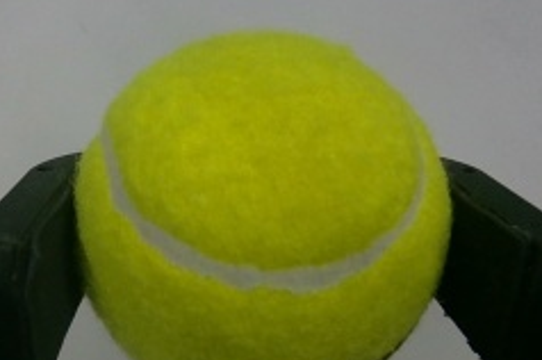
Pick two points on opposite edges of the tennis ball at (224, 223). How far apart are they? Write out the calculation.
True size: about 5.8 cm
Edges: (82, 244), (448, 192)
Apparent size = sqrt((448 - 82)^2 + (244 - 192)^2) = 370 px
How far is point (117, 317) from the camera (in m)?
0.08
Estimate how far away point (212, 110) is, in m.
0.08
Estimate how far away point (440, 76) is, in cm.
22.1
